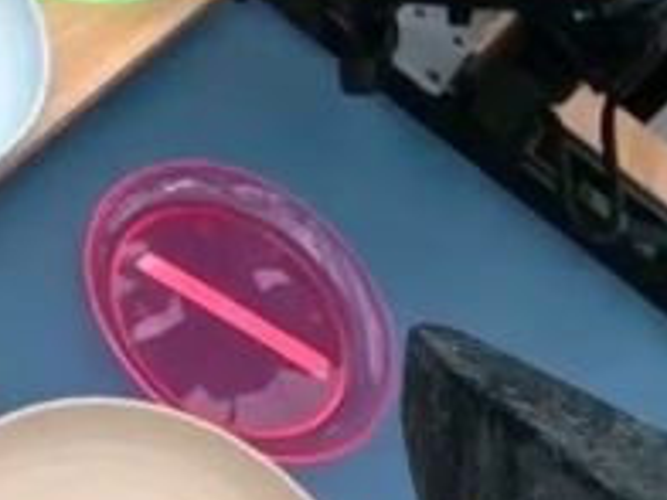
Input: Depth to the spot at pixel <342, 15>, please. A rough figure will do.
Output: 57 cm
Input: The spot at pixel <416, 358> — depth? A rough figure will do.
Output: 11 cm
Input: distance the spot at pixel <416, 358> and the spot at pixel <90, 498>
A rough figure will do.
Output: 31 cm
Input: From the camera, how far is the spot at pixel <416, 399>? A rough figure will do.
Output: 11 cm
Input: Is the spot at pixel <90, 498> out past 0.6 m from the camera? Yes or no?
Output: No
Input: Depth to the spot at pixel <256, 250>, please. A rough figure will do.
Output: 54 cm
